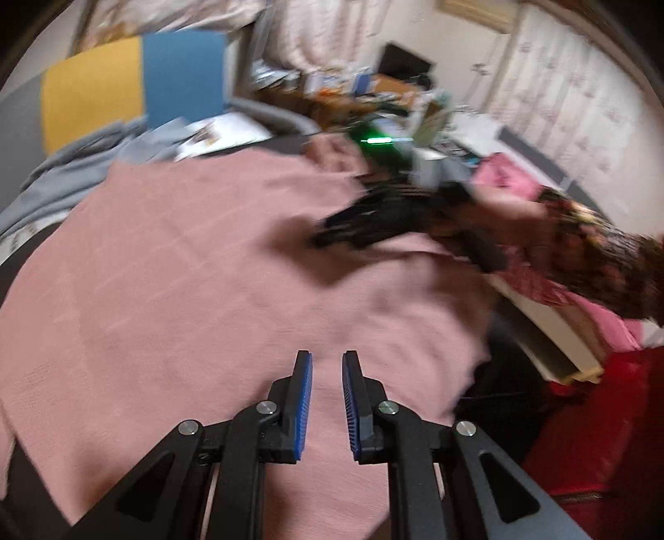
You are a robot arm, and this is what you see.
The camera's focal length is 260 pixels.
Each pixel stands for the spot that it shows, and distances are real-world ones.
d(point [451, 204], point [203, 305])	23.9 cm
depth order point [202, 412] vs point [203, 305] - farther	point [203, 305]
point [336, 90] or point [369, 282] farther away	point [336, 90]
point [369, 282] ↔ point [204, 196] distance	25.5 cm
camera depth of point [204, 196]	31.2 cm
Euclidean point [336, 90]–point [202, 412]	162.5 cm
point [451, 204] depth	19.5 cm
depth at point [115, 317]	17.9 cm
